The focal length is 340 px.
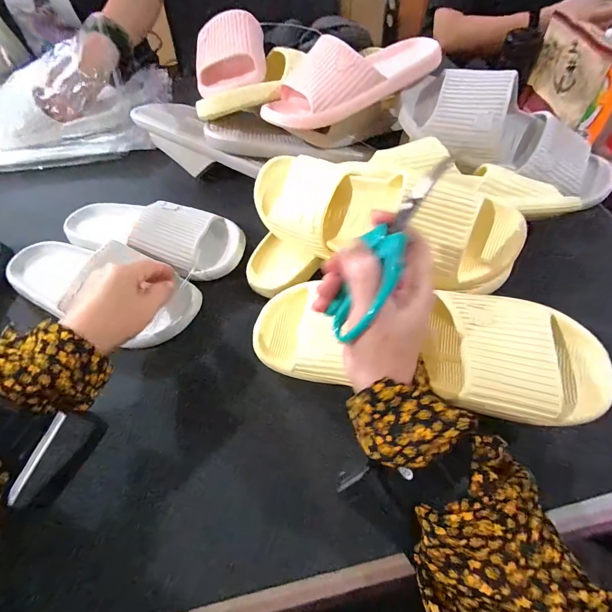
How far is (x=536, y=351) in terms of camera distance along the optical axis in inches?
10.67

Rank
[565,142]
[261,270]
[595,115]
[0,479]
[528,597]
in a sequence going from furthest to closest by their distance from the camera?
[595,115]
[565,142]
[261,270]
[0,479]
[528,597]

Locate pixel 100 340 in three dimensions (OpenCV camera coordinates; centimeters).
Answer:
(-16.9, 2.9, 27.9)

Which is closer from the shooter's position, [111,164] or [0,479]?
[0,479]

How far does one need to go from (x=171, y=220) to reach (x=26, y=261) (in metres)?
0.210

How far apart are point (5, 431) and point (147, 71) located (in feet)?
2.556

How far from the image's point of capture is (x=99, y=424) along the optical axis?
10.56 inches

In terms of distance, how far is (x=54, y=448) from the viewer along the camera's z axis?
0.253 meters

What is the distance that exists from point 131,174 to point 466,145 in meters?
0.557

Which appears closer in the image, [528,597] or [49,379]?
[528,597]

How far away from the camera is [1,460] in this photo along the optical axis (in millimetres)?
243

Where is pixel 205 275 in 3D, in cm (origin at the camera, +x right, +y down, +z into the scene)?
(-12.6, -3.8, 42.7)

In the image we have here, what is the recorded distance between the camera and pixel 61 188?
60.5 cm

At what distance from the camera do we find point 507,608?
0.217 meters

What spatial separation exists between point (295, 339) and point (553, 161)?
1.439 feet

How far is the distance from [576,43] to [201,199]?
68.1 cm

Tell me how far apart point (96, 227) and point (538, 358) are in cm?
55.8

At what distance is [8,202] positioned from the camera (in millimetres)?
581

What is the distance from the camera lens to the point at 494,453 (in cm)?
25.1

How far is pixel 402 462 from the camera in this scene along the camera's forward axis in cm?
22.7

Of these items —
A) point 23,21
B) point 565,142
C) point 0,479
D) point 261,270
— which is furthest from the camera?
point 23,21

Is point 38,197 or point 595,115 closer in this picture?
point 595,115

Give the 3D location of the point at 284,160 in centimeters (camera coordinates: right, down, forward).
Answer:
(-2.6, -17.6, 41.3)
